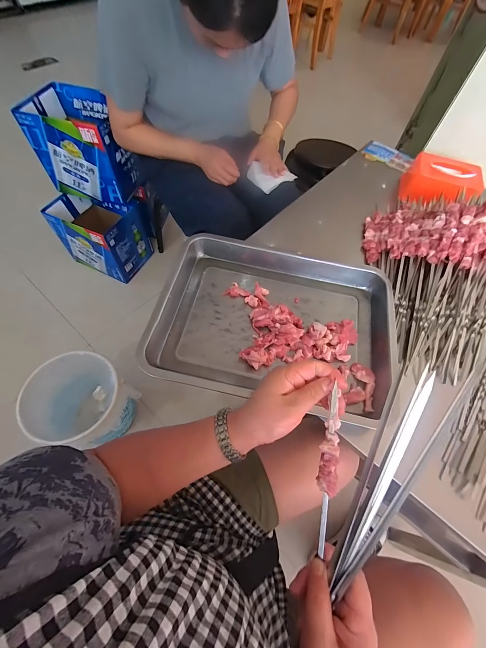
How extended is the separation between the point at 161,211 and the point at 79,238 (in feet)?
1.328

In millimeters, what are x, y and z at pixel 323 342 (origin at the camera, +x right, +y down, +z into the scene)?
(132, 31, 448)

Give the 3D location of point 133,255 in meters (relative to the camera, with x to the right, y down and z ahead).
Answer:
(-0.461, -0.287, 1.126)

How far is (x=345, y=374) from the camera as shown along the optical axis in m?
0.427

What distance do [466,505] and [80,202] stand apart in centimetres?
141.2

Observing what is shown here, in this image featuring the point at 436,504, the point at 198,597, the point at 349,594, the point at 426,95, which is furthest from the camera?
the point at 426,95

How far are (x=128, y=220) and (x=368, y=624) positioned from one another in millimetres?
1159

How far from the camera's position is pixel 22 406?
0.667 meters

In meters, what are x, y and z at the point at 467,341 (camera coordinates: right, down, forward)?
(0.381, 0.030, 0.461)

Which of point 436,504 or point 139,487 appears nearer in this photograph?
point 139,487

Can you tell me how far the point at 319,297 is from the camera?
50.7 centimetres

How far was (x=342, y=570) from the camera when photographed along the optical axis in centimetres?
26.4

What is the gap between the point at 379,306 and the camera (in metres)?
0.478

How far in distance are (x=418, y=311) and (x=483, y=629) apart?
0.870 metres

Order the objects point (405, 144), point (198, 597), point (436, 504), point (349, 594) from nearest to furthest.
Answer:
point (198, 597) → point (349, 594) → point (436, 504) → point (405, 144)

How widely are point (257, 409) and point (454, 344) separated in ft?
1.262

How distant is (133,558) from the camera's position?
0.585ft

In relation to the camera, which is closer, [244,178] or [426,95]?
[244,178]

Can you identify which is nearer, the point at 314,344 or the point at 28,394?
the point at 314,344

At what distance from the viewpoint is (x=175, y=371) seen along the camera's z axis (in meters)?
0.420

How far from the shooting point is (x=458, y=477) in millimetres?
378

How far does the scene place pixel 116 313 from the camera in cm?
110.8

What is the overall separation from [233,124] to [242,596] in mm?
987
